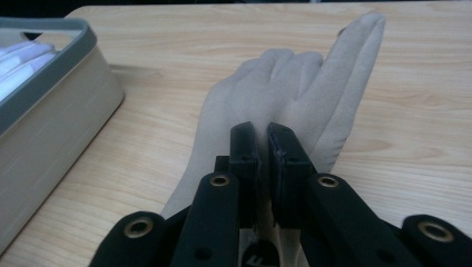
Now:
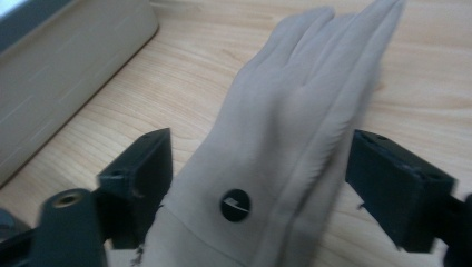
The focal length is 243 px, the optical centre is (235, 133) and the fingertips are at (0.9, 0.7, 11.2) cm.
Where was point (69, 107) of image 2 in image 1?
[43, 190]
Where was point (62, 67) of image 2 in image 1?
[35, 153]
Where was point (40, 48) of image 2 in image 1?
[13, 141]
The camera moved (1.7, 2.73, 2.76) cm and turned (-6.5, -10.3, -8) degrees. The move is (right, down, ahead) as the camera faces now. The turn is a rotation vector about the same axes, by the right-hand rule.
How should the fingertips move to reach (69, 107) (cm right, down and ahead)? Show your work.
Same point in image 1: (43, 190)
Lens distortion: small
With the camera's turn undone = (43, 190) rotated by (6.5, 10.3, 8) degrees = (104, 136)
Disparity in x = 104 - 69 = 35 px
Pixels from centre = 104 - 235 = -131 px
Depth = (focal length * move right - pixels from centre * move ahead) / disparity = (243 * 1.7 - (-131) * 2.76) / 35 = (413.1 - (-361.56)) / 35 = 774.66 / 35 = 22.1 cm
Right of the camera ≈ -15.3 cm
Down from the camera ≈ -2.4 cm
From the fingertips = (right, down, depth) - fingertips = (-15.3, -2.4, 22.1) - (0.9, 0.7, 11.2) = (-16.2, -3.1, 10.9) cm
Between the fingers? no
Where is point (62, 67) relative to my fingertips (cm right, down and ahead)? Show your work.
Same point in image 1: (35, 153)
Lens distortion: small
With the camera's turn undone = (35, 153) rotated by (6.5, 10.3, 8) degrees = (100, 103)
Disparity in x = 100 - 62 = 38 px
Pixels from centre = 100 - 235 = -135 px
Depth = (focal length * move right - pixels from centre * move ahead) / disparity = (243 * 1.7 - (-135) * 2.76) / 38 = (413.1 - (-372.6)) / 38 = 785.7 / 38 = 20.7 cm
Right of the camera ≈ -14.9 cm
Down from the camera ≈ -5.7 cm
From the fingertips = (right, down, depth) - fingertips = (-14.9, -5.7, 20.7) - (0.9, 0.7, 11.2) = (-15.8, -6.4, 9.5) cm
Between the fingers? no
